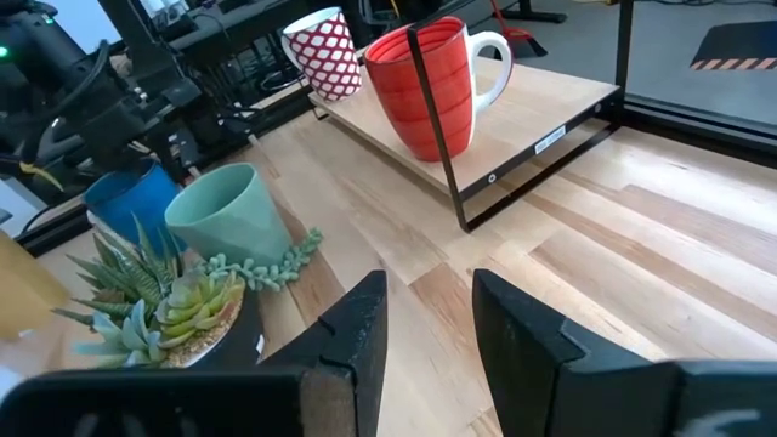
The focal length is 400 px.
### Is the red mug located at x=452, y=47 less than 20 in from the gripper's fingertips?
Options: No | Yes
Yes

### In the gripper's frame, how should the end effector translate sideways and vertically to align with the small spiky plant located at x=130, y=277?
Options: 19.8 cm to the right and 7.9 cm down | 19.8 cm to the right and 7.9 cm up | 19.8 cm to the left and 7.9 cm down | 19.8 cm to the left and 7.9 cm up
19.8 cm to the left and 7.9 cm down

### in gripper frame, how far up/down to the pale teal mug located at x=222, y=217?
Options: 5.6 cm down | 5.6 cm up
5.6 cm down

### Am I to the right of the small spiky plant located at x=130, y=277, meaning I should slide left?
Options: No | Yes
Yes

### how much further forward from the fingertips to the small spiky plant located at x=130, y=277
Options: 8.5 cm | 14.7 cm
14.7 cm

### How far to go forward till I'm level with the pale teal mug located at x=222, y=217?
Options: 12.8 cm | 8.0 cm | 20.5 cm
20.5 cm

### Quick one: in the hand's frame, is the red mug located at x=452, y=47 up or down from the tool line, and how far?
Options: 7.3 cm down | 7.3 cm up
7.3 cm up

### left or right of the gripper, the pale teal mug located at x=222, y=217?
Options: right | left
left

